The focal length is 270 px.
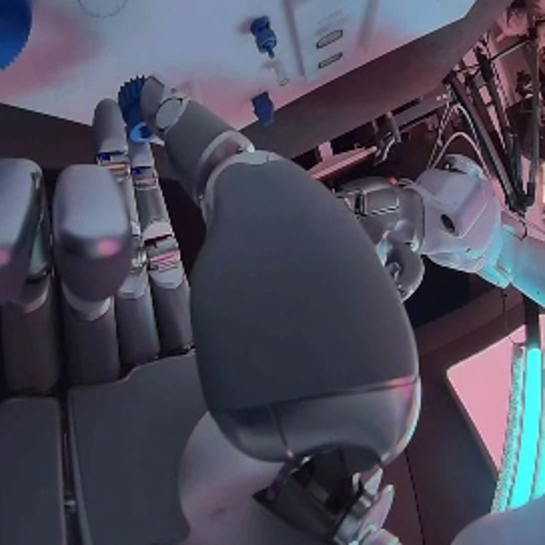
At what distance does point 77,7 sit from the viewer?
6.9 centimetres

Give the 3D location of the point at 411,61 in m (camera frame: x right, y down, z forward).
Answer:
(0.220, -0.229, 0.325)

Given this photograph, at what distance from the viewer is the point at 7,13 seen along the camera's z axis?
0.041m

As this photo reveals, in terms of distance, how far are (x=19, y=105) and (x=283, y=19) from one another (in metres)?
0.182

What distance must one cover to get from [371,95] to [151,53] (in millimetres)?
404

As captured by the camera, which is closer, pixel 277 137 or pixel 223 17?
pixel 223 17

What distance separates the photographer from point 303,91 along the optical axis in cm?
27.9

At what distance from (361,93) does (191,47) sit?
33.5cm

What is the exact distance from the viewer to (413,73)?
0.379 meters

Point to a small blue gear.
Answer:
[141,99]

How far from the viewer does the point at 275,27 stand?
152 mm

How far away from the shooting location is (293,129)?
42.3 centimetres

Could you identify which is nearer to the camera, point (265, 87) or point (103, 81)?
point (103, 81)

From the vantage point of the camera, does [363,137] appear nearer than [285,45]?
No

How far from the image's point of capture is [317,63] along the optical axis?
211mm

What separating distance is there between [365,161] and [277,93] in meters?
1.458

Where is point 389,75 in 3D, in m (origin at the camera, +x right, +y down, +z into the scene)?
(0.190, -0.222, 0.347)

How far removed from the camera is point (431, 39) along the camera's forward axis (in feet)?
0.893
